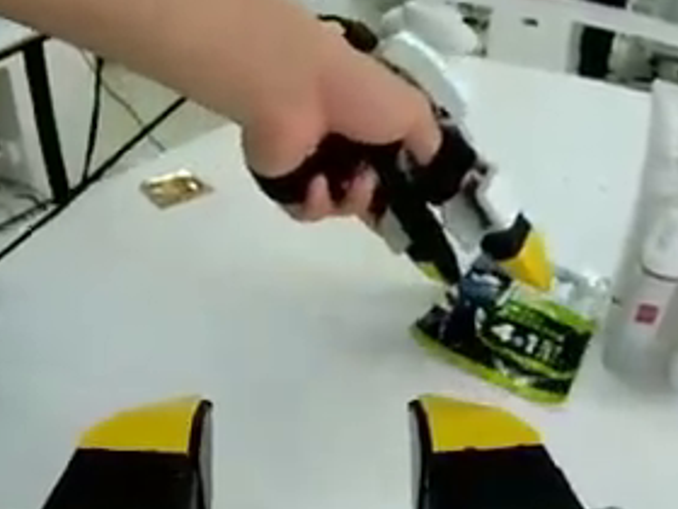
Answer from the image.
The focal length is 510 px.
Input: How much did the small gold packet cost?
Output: I can't tell the packet's price from the photo.
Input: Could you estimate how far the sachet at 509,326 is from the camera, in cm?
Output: 33.9 centimeters from the camera.
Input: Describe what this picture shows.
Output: A person's hand holds a gripper with yellow tips over a green and black pouch on a white table, with a small gold packet and a white container nearby.
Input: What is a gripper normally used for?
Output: Grasping and picking up objects
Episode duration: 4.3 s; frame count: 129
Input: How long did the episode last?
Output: The episode lasted 4.3 s.
